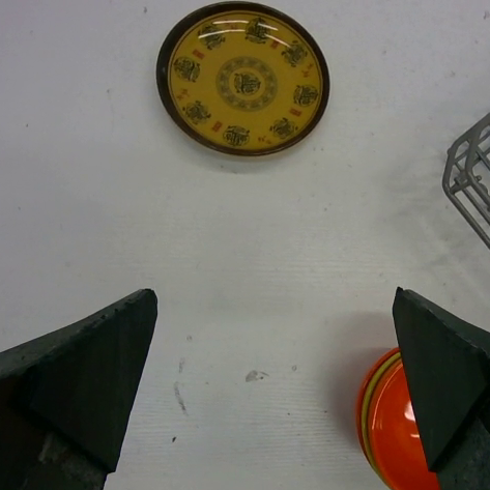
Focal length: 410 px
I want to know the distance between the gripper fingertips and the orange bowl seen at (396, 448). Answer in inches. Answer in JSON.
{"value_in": 7.6}
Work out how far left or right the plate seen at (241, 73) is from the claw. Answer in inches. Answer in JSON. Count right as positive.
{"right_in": -1.4}
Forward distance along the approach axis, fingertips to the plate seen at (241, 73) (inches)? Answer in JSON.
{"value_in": 11.2}
